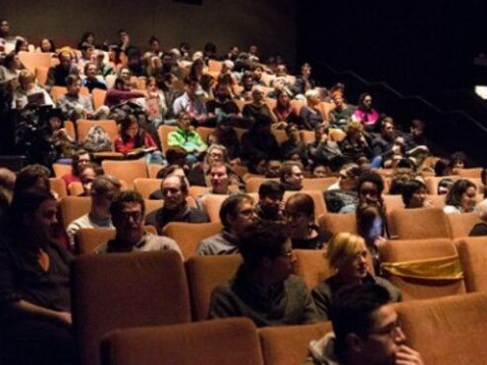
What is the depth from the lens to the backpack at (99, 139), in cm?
611.7
